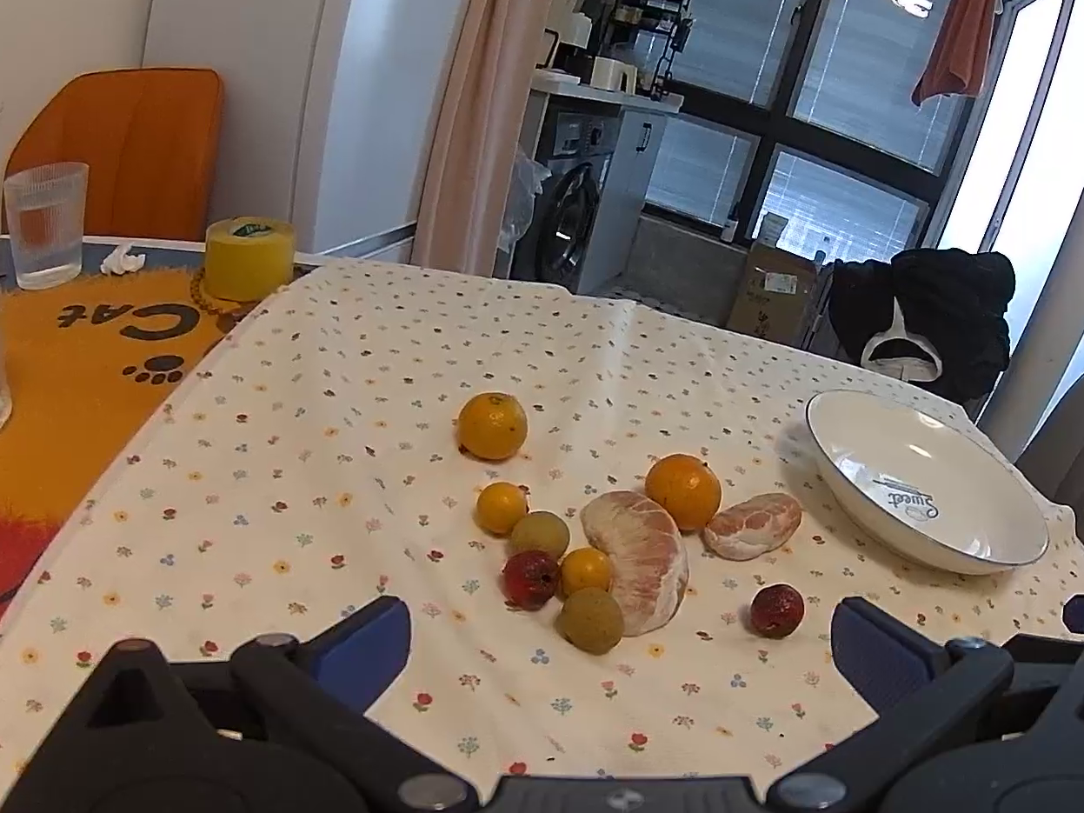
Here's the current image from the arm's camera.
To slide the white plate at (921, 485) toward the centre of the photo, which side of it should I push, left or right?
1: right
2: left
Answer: 1: right
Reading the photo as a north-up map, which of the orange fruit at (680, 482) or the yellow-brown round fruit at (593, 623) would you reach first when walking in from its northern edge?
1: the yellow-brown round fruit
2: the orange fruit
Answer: 2: the orange fruit
